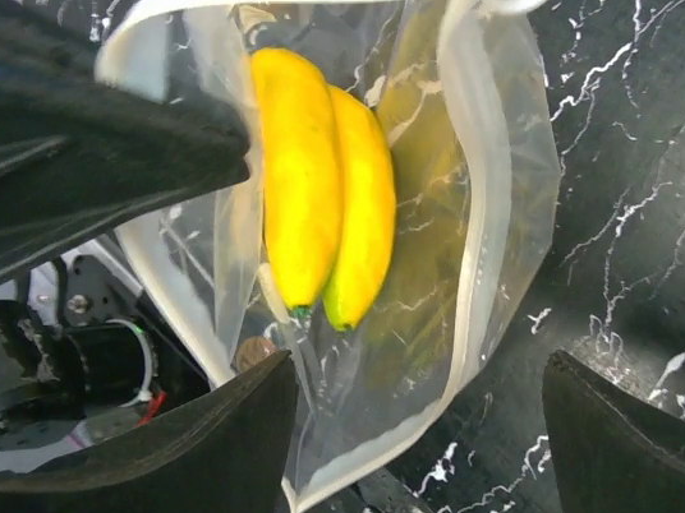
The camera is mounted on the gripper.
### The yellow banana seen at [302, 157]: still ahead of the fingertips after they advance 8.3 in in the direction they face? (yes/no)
no

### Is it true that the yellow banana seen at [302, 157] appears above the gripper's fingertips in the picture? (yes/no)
yes

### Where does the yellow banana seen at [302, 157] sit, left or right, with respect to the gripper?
left

